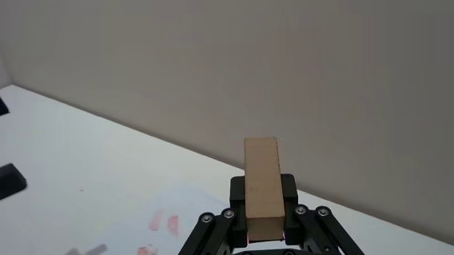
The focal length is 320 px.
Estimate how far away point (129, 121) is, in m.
0.560
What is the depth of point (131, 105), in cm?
53.6
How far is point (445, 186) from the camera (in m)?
0.316
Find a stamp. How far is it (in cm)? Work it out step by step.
Position in the image: (262, 185)
Opposite edges: (258, 138), (267, 239)
Span in the image = sqrt((267 - 258)**2 + (239 - 138)**2) = 101 px
Actual span ~ 5.2 cm
Depth = focal length * actual span / span in the image = 320 * 5.2 / 101 = 16.5 cm
